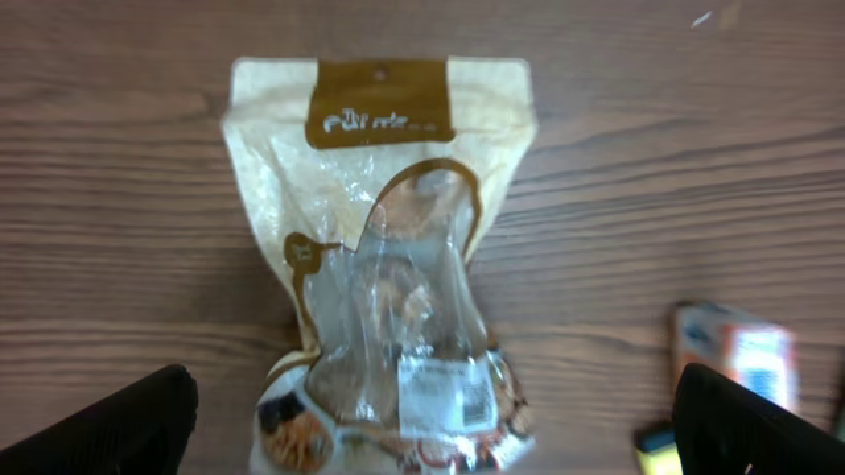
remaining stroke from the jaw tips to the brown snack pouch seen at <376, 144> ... 5.8 in
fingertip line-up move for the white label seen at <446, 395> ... Right by 0.5 in, down by 3.5 in
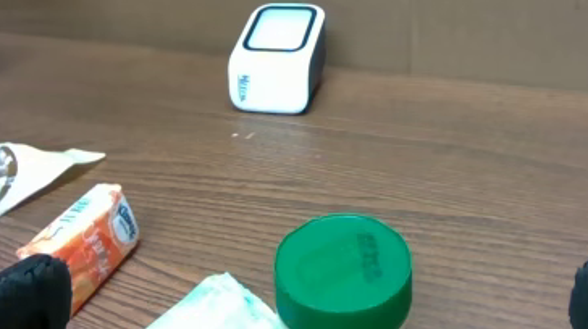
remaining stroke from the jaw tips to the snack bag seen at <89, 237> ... 7.5 in
